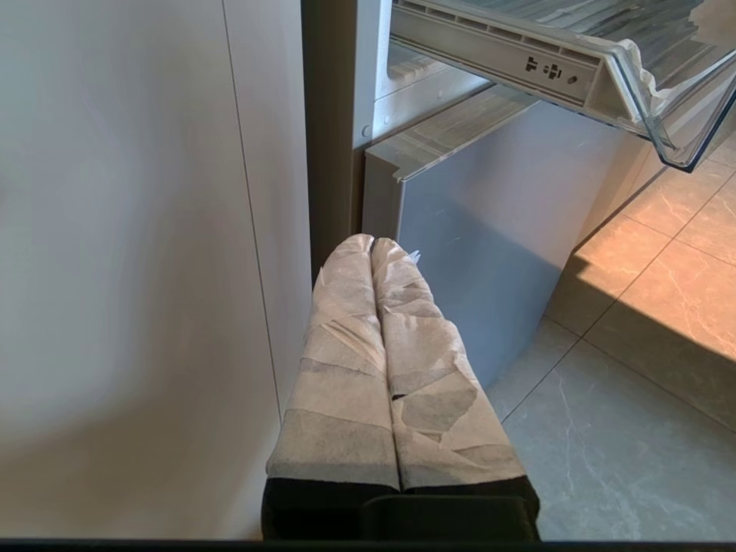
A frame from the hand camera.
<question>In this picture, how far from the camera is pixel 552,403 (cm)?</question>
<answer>around 120 centimetres</answer>
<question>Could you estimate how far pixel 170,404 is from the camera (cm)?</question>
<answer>around 49 centimetres</answer>
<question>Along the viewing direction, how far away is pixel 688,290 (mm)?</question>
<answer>around 1490 millimetres</answer>
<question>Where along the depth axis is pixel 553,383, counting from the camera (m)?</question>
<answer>around 1.24 metres</answer>
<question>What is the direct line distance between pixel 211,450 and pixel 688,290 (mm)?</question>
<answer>around 1418 millimetres</answer>
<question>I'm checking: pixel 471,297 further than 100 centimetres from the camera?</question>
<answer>no</answer>
